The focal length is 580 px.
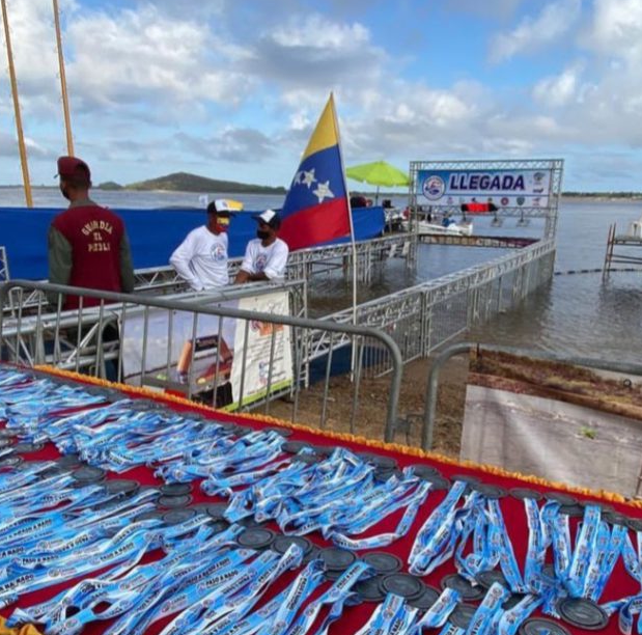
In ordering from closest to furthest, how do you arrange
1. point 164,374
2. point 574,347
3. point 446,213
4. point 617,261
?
point 164,374 < point 574,347 < point 446,213 < point 617,261

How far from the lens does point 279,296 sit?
6.02m

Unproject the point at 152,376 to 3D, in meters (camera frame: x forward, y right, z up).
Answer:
(5.29, -1.47, -0.53)

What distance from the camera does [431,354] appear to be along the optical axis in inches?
397

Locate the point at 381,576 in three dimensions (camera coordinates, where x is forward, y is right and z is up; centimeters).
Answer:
(131, 14, -60)

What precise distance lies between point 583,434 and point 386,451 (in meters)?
1.41

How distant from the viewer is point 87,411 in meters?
2.40

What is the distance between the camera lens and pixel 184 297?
493cm

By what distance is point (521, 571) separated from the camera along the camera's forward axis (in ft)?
4.41

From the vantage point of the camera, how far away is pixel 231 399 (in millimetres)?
5655

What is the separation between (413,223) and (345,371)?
13.5 m

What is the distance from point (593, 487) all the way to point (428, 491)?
1728mm

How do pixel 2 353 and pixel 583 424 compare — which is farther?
pixel 2 353

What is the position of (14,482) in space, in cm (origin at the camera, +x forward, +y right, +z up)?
(177, -90, -49)

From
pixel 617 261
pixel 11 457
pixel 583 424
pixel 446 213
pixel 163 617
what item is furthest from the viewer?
pixel 617 261

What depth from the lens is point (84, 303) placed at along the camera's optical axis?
18.4ft

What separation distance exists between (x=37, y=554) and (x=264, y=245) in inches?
215

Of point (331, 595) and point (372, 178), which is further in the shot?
point (372, 178)

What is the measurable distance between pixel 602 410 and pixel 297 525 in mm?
2026

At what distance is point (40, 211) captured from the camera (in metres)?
10.5

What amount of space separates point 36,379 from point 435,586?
7.44 ft

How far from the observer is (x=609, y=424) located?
2870mm

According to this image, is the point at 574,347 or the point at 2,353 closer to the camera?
the point at 2,353
